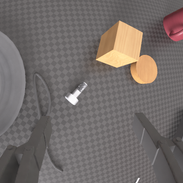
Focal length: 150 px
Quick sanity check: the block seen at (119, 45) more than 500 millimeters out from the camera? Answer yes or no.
No.
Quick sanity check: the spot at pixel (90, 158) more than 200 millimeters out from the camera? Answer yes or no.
Yes.
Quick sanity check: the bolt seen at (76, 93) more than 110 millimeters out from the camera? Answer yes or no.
Yes.
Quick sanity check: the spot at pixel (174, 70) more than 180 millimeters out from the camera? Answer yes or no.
Yes.
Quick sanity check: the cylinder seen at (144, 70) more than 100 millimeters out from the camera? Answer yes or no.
Yes.
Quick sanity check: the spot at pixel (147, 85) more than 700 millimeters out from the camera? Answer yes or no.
No.
